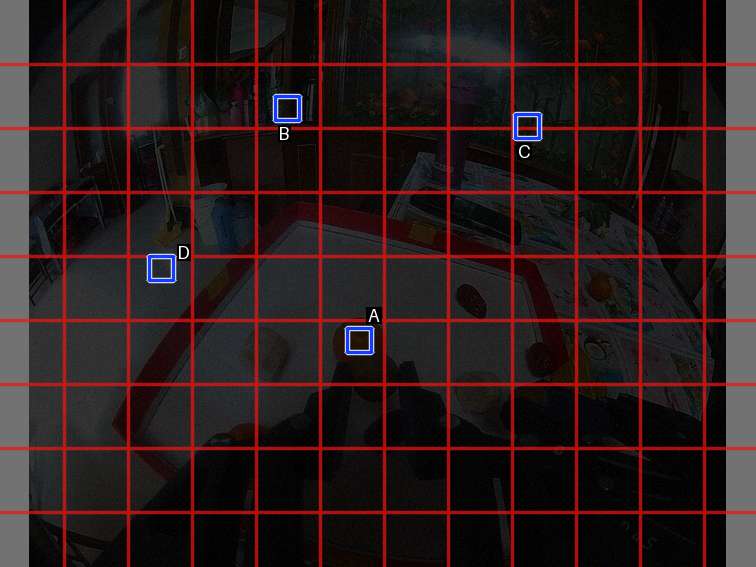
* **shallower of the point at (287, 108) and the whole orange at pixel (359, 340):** the whole orange at pixel (359, 340)
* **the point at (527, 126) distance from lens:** 100.5 centimetres
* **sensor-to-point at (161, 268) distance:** 139.5 centimetres
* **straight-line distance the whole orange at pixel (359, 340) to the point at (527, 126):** 150.2 centimetres
